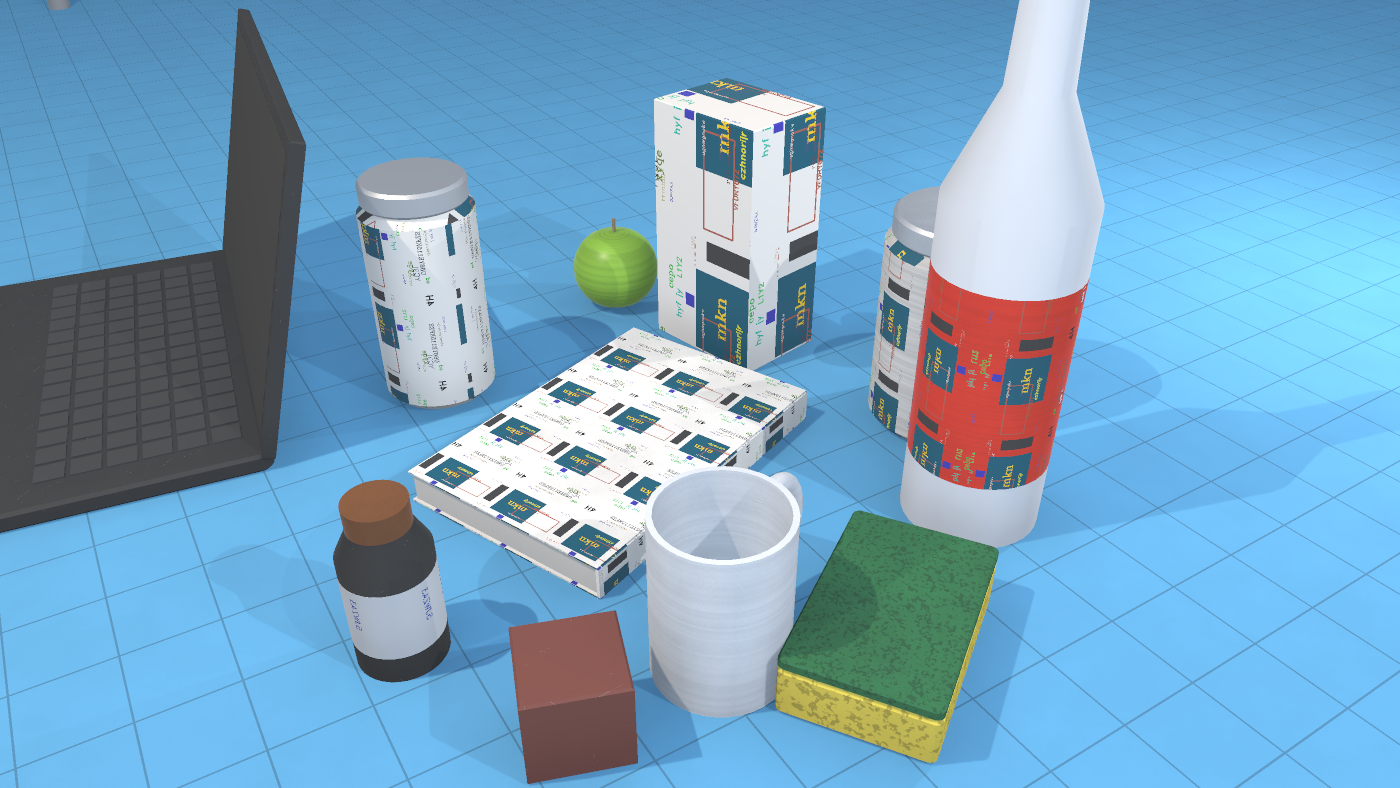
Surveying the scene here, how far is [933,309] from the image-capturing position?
0.532 meters

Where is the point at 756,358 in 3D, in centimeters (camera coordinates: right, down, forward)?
(3.8, -2.4, 72.9)

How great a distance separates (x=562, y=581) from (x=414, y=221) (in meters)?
0.227

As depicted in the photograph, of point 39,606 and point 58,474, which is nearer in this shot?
point 39,606

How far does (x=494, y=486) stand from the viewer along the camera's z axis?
591 millimetres

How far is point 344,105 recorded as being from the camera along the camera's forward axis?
1.212 metres

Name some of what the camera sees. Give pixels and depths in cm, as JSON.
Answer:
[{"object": "laptop", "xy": [160, 341], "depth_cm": 74.0}, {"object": "jar", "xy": [426, 280], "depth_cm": 63.8}]

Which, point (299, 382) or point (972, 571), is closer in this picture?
point (972, 571)

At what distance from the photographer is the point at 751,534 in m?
0.503

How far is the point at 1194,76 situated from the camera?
1310mm

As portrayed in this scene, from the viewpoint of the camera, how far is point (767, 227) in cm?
68.2

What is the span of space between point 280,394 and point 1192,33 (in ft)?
4.440

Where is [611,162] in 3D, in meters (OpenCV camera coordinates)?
(-0.087, -0.229, 1.064)

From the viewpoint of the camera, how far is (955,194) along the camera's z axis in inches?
19.62

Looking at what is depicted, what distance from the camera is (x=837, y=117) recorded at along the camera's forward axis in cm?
117.9

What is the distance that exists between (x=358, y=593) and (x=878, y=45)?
1167 millimetres

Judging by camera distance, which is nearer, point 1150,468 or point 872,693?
point 872,693

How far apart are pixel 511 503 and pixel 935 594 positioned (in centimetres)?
22.7
